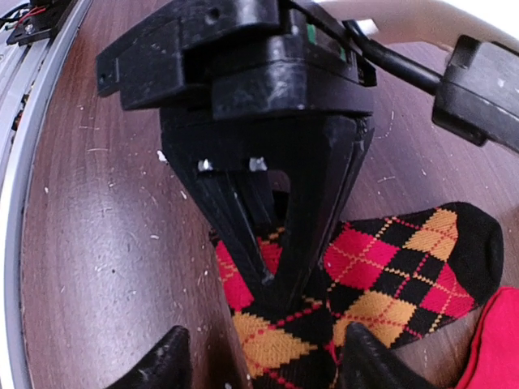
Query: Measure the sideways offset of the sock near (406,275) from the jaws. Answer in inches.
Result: right by 3.2 in
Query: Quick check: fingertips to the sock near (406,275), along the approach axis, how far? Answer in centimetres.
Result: around 4.6 cm
